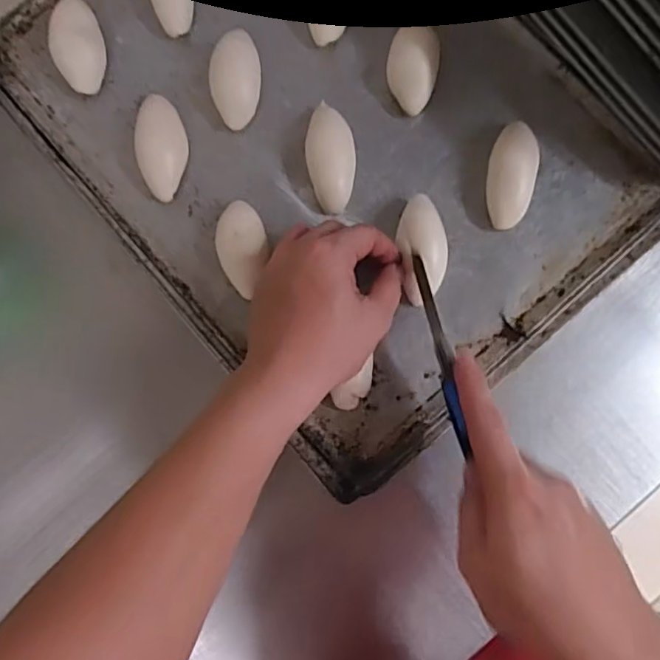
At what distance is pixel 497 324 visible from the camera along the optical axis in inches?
16.61

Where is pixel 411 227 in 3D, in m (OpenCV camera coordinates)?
(0.059, -0.074, 0.417)

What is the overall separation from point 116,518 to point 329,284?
176 mm

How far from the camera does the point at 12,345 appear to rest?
518 millimetres

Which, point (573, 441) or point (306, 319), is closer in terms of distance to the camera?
point (306, 319)

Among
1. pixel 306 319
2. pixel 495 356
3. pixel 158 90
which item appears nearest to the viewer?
pixel 306 319

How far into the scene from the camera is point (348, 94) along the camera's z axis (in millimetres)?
462

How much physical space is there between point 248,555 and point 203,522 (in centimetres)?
17.9

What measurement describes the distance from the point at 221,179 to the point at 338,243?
14.6cm

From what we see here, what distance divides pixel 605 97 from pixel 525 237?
11.8 centimetres

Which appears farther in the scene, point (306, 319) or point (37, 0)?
point (37, 0)

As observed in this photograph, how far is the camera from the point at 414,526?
0.458 meters

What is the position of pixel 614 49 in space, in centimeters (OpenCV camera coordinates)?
(20.0, -19.7, 40.7)

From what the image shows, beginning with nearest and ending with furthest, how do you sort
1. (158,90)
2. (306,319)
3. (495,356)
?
1. (306,319)
2. (495,356)
3. (158,90)

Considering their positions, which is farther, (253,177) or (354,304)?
(253,177)

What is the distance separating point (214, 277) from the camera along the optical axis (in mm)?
437

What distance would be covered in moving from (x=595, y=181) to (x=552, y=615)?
1.021 ft

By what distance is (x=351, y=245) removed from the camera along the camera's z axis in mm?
366

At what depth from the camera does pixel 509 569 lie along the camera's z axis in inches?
11.69

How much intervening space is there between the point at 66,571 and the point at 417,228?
0.303m

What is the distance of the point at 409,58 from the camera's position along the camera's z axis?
0.437 m

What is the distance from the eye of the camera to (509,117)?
45.2cm

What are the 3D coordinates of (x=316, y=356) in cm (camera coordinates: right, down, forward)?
(-0.8, 1.6, 34.5)
